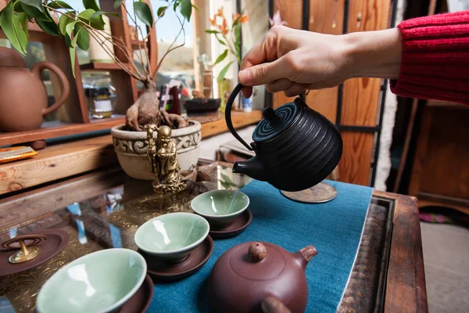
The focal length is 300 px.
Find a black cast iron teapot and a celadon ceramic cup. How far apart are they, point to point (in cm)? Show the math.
Black cast iron teapot: pixel (289, 146), depth ≈ 41.6 cm
Celadon ceramic cup: pixel (172, 235), depth ≈ 39.6 cm
Offset in the image plane ≈ 19.8 cm
Depth offset = 41.6 - 39.6 = 2.0 cm
Total distance = √(offset in the image plane² + depth offset²) = √(19.8² + 2.0²) = 19.9 cm
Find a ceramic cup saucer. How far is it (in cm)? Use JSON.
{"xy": [179, 268], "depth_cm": 35.4}
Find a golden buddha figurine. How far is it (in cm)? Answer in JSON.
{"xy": [164, 161], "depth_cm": 50.6}
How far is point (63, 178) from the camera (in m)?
0.632
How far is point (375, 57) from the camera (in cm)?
45.0
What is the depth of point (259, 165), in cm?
45.4
